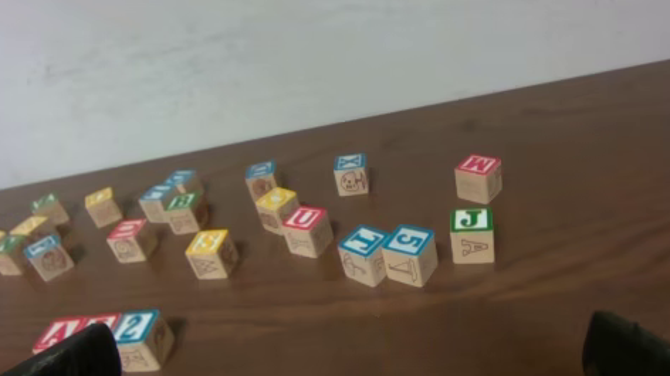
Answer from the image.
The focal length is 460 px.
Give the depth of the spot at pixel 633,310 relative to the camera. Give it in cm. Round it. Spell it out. twenty-eight centimetres
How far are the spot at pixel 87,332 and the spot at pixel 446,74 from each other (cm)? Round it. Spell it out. fifty-six centimetres
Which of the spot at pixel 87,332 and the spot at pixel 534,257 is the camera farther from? the spot at pixel 534,257
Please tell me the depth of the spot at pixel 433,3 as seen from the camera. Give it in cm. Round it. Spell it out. fifty-four centimetres
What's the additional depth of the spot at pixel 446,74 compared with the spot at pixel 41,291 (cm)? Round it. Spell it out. fifteen centimetres
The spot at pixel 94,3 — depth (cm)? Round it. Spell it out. fifty-six centimetres
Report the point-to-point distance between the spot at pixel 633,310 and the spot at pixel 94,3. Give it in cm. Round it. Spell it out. sixty-two centimetres
